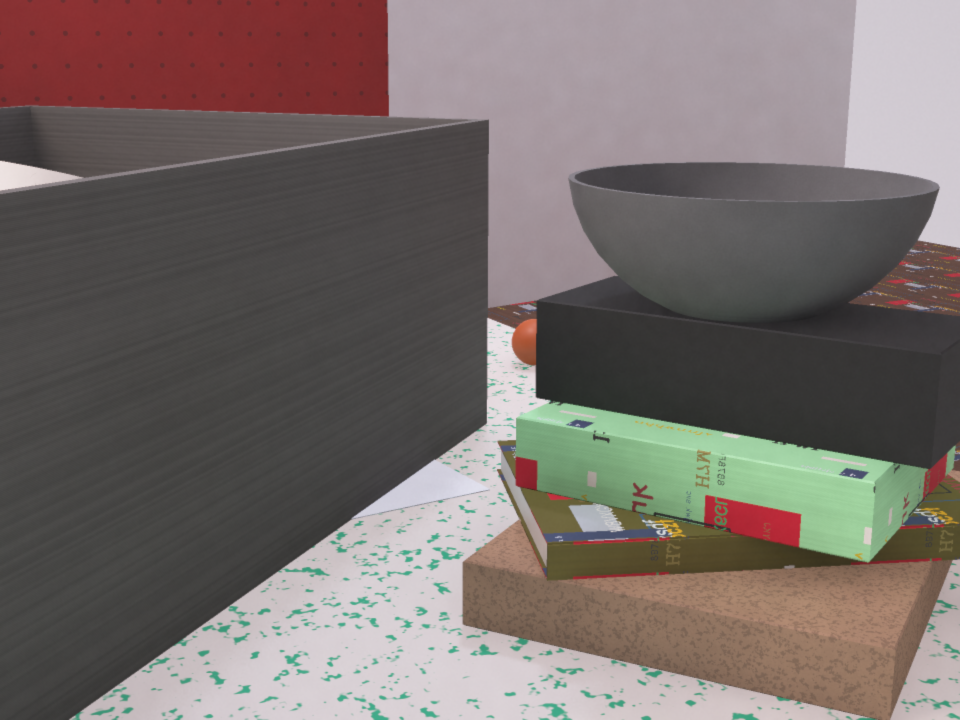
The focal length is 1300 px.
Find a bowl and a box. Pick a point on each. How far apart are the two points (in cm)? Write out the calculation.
Bowl: pixel (751, 237), depth ≈ 57.0 cm
Box: pixel (759, 372), depth ≈ 61.7 cm
Offset in the image plane ≈ 6.1 cm
Depth offset = 61.7 − 57.0 = 4.7 cm
Total distance = √(offset in the image plane² + depth offset²) = √(6.1² + 4.7²) = 7.7 cm
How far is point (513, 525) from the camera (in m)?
0.666
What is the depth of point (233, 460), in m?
0.640
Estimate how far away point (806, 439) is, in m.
0.611
